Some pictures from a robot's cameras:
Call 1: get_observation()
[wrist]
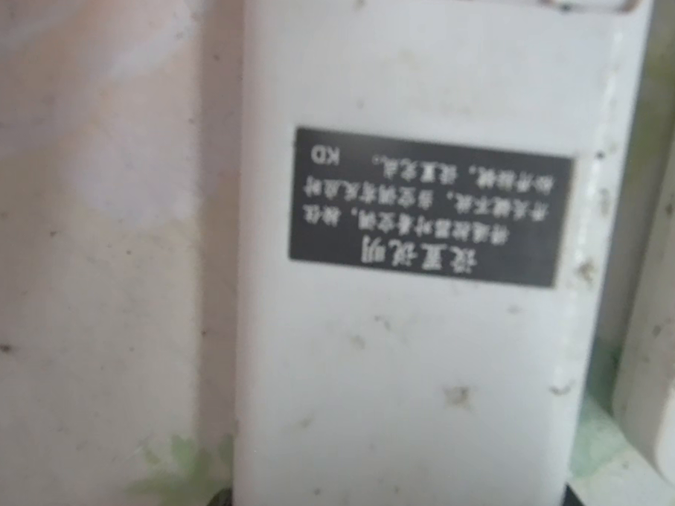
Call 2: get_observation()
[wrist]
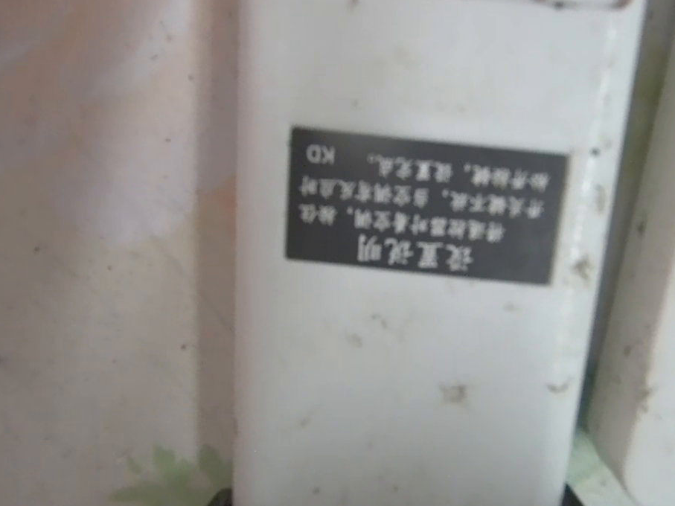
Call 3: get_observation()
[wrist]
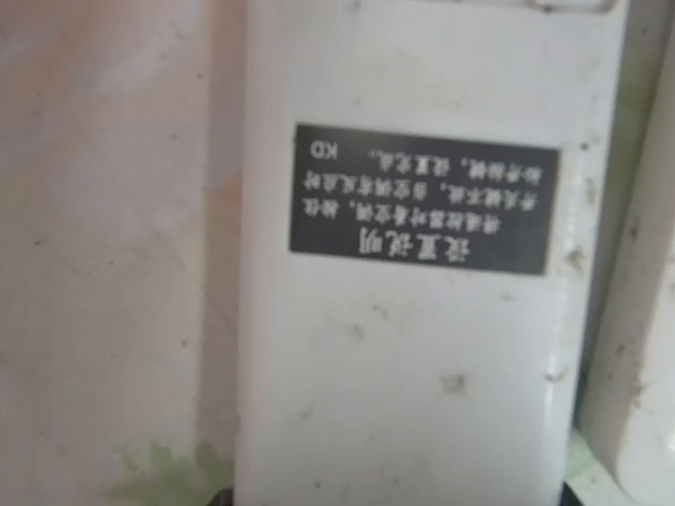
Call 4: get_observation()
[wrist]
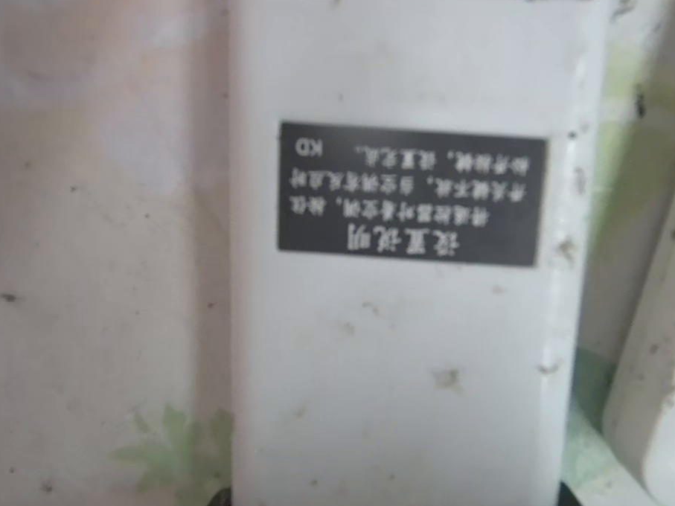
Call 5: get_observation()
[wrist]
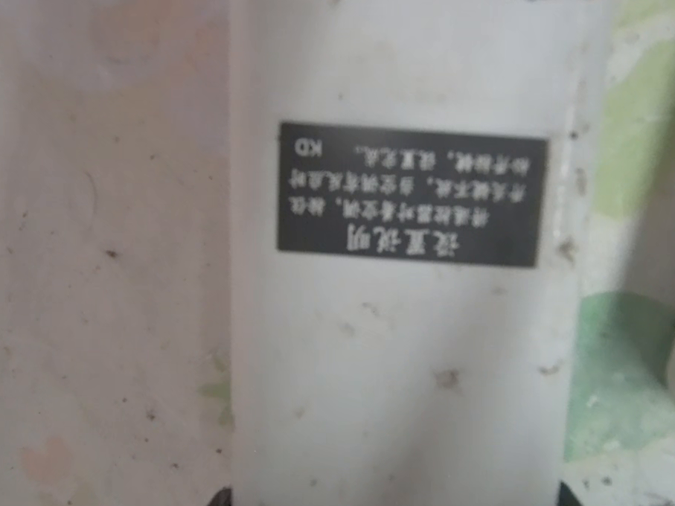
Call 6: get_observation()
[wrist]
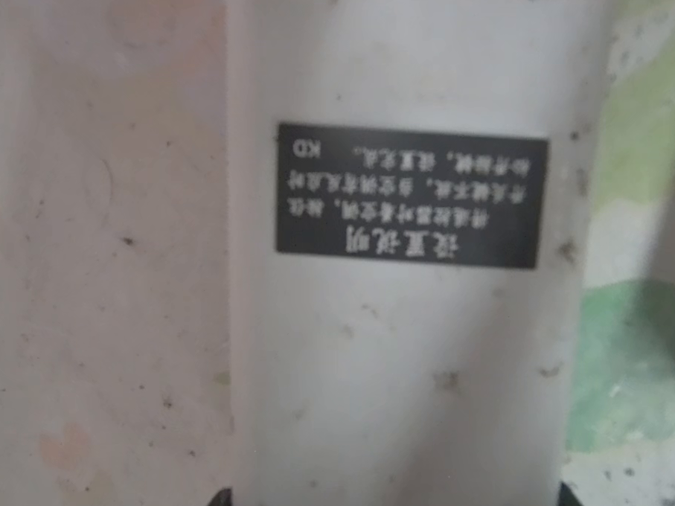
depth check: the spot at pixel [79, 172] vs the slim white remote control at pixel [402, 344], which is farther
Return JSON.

{"answer": "spot at pixel [79, 172]"}

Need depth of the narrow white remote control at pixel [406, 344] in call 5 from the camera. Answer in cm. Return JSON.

{"answer_cm": 7.3}

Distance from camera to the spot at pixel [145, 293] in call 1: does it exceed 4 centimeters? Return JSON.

{"answer": true}

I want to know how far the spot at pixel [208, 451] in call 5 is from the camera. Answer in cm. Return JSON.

{"answer_cm": 11.8}

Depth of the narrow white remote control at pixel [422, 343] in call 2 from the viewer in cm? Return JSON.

{"answer_cm": 7.3}

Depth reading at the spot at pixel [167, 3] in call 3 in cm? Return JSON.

{"answer_cm": 8.5}

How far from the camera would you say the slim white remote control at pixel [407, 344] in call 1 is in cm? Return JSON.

{"answer_cm": 7.0}

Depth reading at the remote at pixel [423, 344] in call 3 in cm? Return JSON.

{"answer_cm": 7.3}

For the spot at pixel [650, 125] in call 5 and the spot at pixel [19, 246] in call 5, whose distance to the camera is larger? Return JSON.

{"answer": "spot at pixel [19, 246] in call 5"}

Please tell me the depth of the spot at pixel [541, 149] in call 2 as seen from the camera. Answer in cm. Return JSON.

{"answer_cm": 6.4}

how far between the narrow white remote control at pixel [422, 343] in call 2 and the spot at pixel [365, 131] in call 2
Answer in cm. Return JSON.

{"answer_cm": 2.9}

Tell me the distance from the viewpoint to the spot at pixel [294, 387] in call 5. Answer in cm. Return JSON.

{"answer_cm": 7.8}

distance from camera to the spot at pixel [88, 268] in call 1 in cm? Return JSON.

{"answer_cm": 9.4}

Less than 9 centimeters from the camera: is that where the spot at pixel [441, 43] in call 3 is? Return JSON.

{"answer": true}

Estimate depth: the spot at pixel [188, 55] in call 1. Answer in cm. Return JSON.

{"answer_cm": 8.4}

